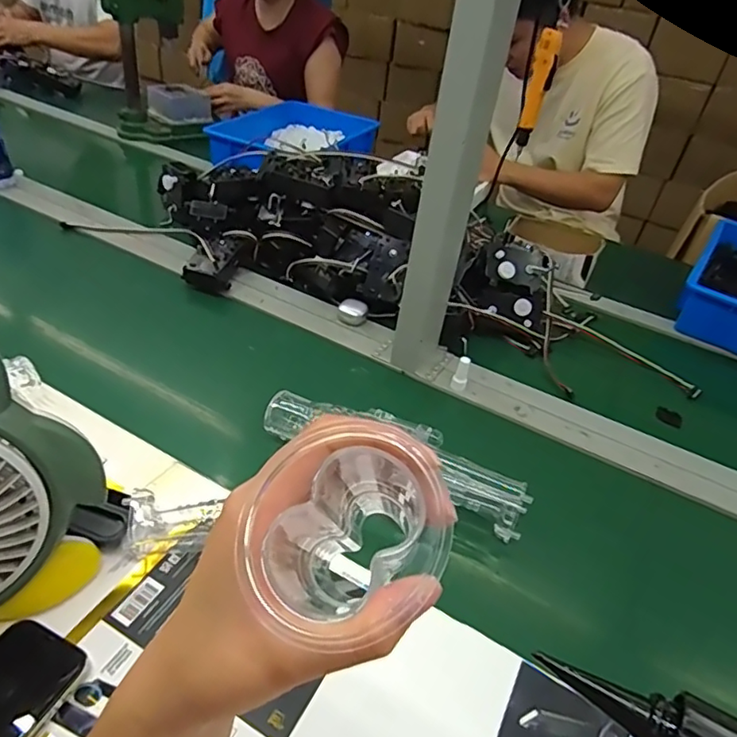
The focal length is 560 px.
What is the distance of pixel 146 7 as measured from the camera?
1.261 metres

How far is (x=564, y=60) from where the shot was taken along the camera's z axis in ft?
4.290

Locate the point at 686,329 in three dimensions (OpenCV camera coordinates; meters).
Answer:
(0.553, -0.068, 0.974)

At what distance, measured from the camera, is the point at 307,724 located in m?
0.429

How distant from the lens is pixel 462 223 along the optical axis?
2.276 feet

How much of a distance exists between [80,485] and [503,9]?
57.9cm

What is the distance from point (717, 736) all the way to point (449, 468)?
453mm

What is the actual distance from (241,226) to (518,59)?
2.581 ft

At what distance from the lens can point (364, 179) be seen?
915 mm

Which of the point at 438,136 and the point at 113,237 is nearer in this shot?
the point at 438,136

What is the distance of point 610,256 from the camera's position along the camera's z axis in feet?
4.155

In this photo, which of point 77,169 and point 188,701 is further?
point 77,169

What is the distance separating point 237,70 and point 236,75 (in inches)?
0.50

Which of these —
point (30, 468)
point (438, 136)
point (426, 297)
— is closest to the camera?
point (30, 468)

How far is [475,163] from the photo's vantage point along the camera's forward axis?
640 millimetres

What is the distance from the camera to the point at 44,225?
3.772 ft

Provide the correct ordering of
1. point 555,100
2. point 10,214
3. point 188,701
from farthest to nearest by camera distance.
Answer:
point 555,100, point 10,214, point 188,701

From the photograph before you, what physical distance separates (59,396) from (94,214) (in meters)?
0.620

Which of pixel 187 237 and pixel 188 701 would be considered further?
pixel 187 237

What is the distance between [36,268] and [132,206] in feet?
3.232

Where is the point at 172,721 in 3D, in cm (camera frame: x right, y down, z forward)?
(-7.2, 12.9, 20.5)

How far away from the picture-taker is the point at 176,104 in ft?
4.736

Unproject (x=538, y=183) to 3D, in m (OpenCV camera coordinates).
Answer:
(0.406, -0.444, 1.339)
